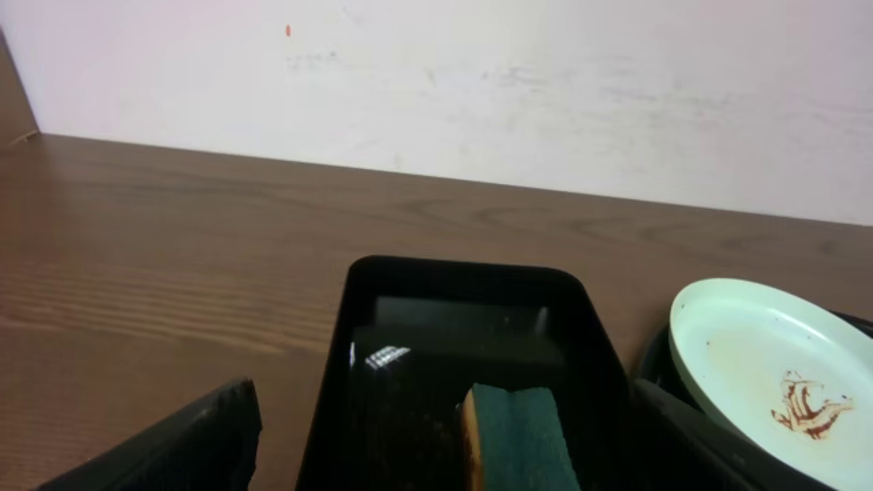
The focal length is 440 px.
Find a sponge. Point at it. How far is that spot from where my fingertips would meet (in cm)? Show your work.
Where the fingertips would meet: pixel (435, 403), depth: about 9.5 cm
Sponge: pixel (510, 423), depth: about 24.7 cm
Forward = object depth - fingertip depth = 24.7 - 9.5 = 15.2 cm
Right of the fingertips: about 4.1 cm
Down from the fingertips: about 6.5 cm
Straight-line distance = sqrt(forward^2 + right^2 + down^2) = sqrt(15.2^2 + 4.1^2 + 6.5^2) = 17.0 cm
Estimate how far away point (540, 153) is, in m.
0.569
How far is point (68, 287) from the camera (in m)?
0.344
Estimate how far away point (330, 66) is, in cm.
51.7
